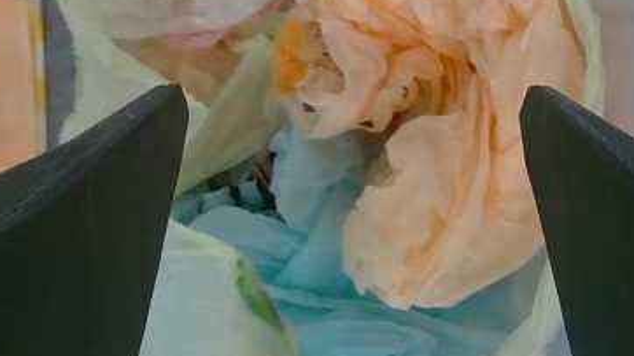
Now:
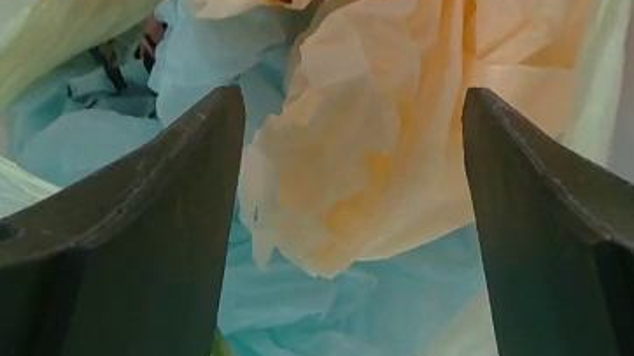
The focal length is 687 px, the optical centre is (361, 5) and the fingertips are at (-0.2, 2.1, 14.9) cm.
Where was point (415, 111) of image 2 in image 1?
[460, 188]
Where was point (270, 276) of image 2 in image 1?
[359, 327]
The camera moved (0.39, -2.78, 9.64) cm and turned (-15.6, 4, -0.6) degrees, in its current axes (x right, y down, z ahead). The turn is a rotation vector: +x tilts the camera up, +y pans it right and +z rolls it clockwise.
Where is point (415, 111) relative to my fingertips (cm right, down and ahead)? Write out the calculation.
Same point in image 1: (460, 188)
Lens distortion: small
Corrected for the turn = (460, 188) rotated by (15.6, -4, 0.6) degrees = (408, -3)
Shift in y = -3 - 111 = -114 px
Pixels from centre = -3 - 5 = -8 px
Depth = (focal length * move down - pixels from centre * move ahead) / shift = (687 * (-2.78) - (-8) * 9.64) / (-114) = (-1909.86 - (-77.12)) / (-114) = -1832.74 / (-114) = 16.1 cm
Right of the camera = (x - centre x) * depth / focal length = (415 - 361) * 16.1 / 687 = 1.3 cm
Down from the camera = (y - centre y) * depth / focal length = (111 - 5) * 16.1 / 687 = 2.5 cm
From the fingertips = (right, down, depth) - fingertips = (1.3, 2.5, 16.1) - (-0.2, 2.1, 14.9) = (1.5, 0.4, 1.2) cm
Between the fingers? maybe
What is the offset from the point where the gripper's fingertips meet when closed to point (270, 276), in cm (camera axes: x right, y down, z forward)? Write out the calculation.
Same point in image 1: (359, 327)
Lens distortion: small
Corrected for the turn = (359, 327) rotated by (15.6, -4, 0.6) degrees = (311, 120)
Shift in y = 120 - 276 = -156 px
Pixels from centre = 120 - 5 = 115 px
Depth = (focal length * move down - pixels from centre * move ahead) / shift = (687 * (-2.78) - 115 * 9.64) / (-156) = (-1909.86 - 1108.6) / (-156) = -3018.46 / (-156) = 19.3 cm
Right of the camera = (x - centre x) * depth / focal length = (270 - 361) * 19.3 / 687 = -2.6 cm
Down from the camera = (y - centre y) * depth / focal length = (276 - 5) * 19.3 / 687 = 7.6 cm
From the fingertips = (right, down, depth) - fingertips = (-2.6, 7.6, 19.3) - (-0.2, 2.1, 14.9) = (-2.4, 5.5, 4.4) cm
Between the fingers? no
